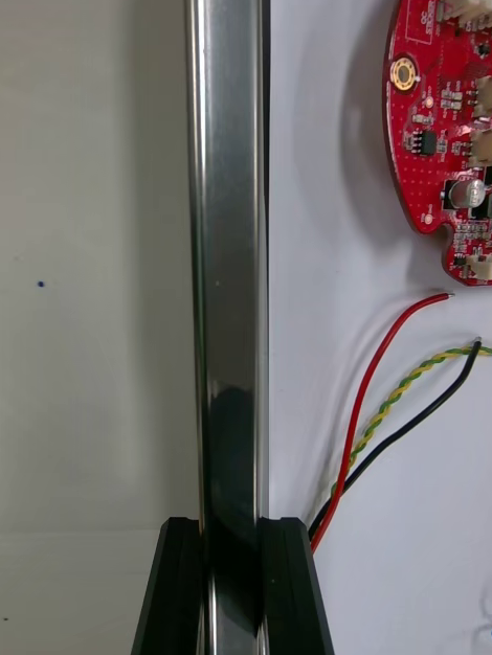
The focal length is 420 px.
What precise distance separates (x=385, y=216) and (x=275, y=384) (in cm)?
6.6

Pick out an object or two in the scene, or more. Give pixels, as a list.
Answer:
- shiny rectangular metal tray (228, 257)
- thin red wire (365, 383)
- board (442, 131)
- black wire (415, 421)
- twisted yellow strand (404, 387)

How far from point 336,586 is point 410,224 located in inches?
5.49

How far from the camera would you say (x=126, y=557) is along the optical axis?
145 mm

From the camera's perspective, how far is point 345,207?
0.132 metres

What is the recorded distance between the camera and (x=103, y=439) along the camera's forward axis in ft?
0.444

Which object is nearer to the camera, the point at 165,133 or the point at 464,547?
the point at 165,133

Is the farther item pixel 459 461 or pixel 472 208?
pixel 459 461

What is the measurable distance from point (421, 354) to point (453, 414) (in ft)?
0.096

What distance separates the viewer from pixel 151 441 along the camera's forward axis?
13.8 centimetres

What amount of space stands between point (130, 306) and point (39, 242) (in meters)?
0.032

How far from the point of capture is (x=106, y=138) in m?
0.115

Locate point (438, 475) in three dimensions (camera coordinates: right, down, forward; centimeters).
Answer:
(7.3, 5.6, 15.8)

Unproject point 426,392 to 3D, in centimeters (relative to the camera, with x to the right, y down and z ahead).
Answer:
(6.6, 2.4, 15.2)

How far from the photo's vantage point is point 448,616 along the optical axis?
175mm

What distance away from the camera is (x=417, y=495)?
158 mm

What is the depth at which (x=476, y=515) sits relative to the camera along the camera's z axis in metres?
0.166
